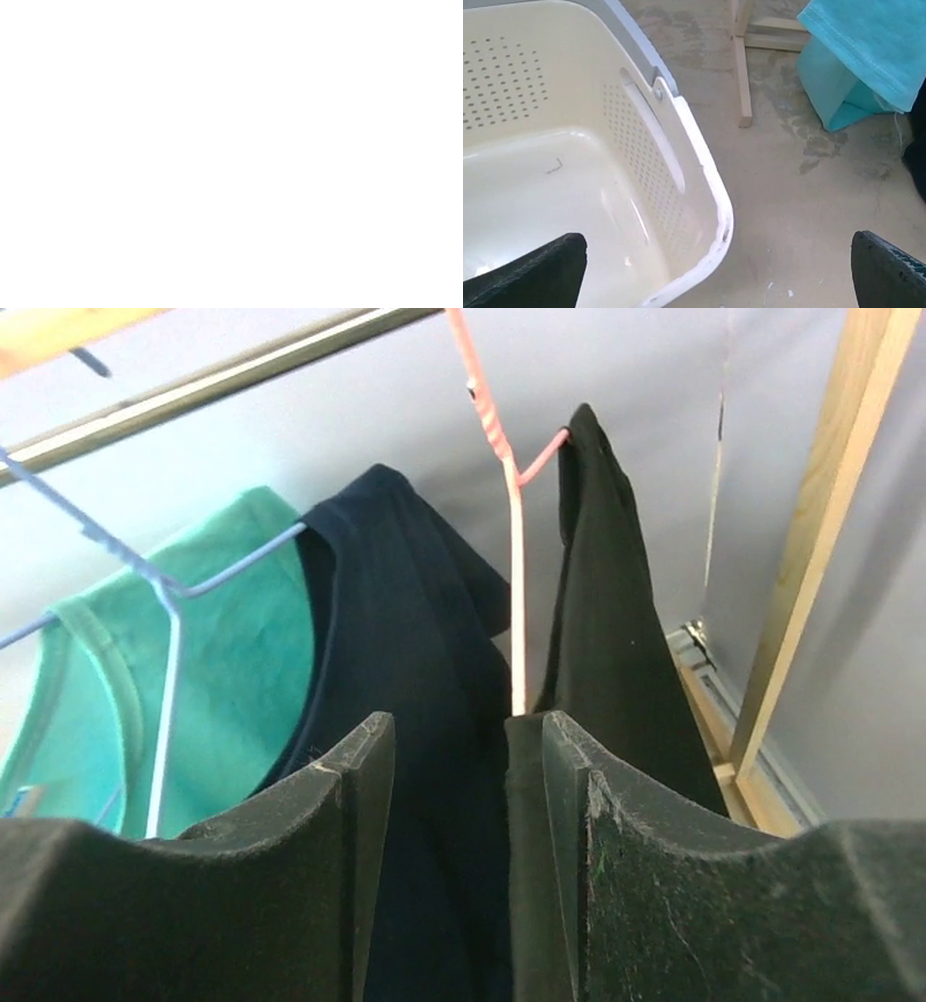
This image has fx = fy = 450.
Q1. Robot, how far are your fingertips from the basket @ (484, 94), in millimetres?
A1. 341 millimeters.

